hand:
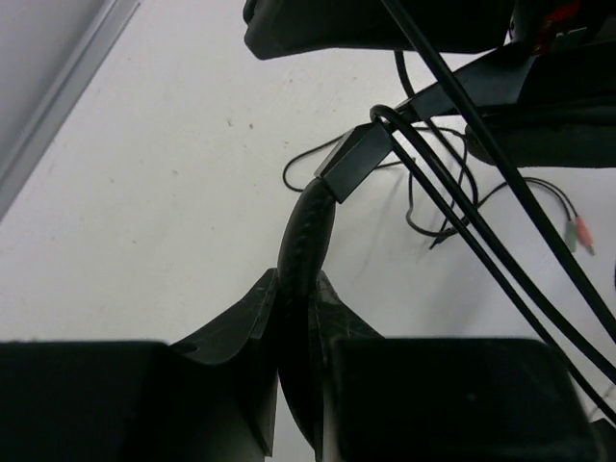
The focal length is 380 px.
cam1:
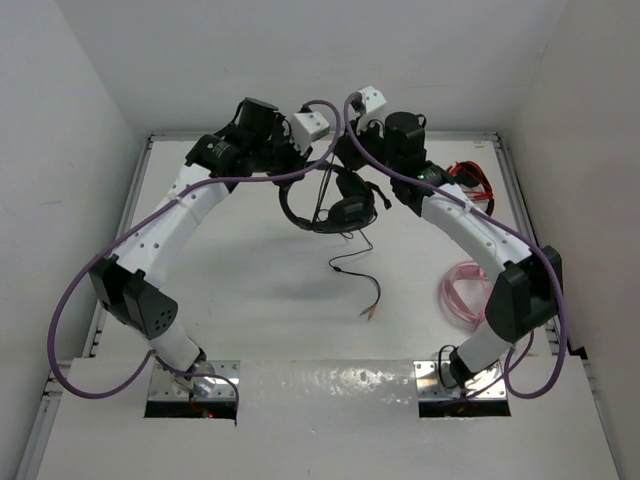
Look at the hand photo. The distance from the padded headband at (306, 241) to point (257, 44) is 67 mm.
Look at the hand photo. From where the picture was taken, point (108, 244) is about 458 mm away.
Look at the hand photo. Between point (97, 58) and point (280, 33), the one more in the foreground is point (280, 33).
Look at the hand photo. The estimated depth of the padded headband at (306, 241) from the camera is 110 mm.
